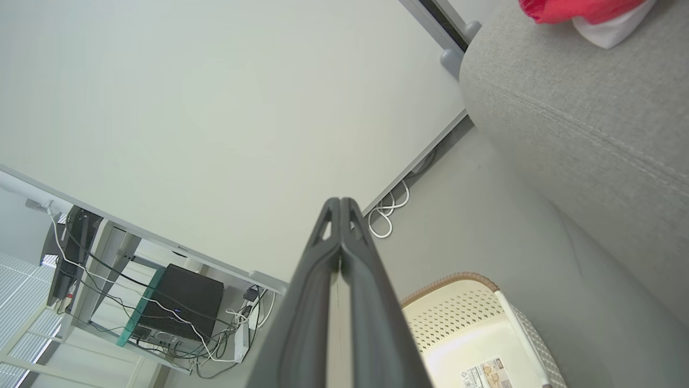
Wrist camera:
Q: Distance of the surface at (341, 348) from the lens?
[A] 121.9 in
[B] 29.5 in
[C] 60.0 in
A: [B]
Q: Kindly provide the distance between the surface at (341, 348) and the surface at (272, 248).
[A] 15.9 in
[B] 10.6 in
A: [A]
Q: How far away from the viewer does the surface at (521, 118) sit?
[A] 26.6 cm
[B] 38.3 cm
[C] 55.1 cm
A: [A]
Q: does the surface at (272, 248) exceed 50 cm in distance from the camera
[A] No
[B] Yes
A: [B]
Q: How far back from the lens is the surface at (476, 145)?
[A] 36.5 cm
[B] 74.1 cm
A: [B]
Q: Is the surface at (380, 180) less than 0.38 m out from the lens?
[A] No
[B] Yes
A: [A]
